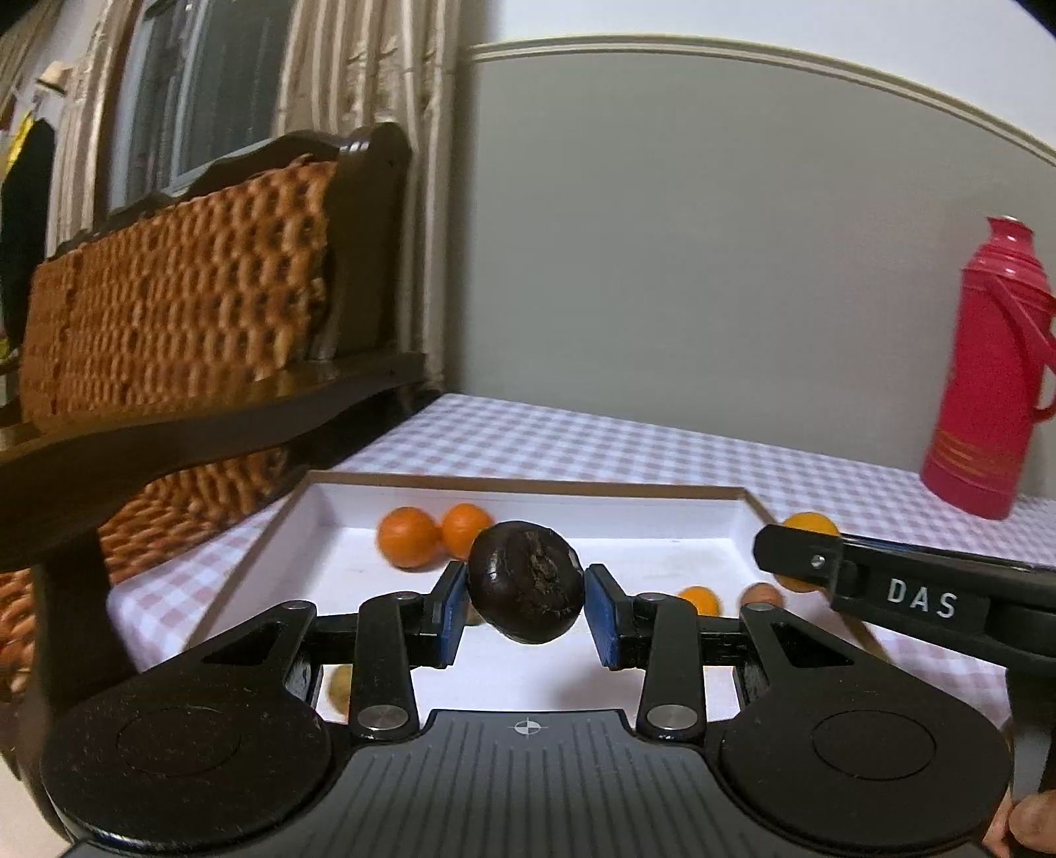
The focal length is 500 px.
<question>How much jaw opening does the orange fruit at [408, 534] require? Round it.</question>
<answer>4 cm</answer>
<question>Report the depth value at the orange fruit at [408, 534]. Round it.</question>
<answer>29 cm</answer>
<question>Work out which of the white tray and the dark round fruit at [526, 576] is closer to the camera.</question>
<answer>The dark round fruit</answer>
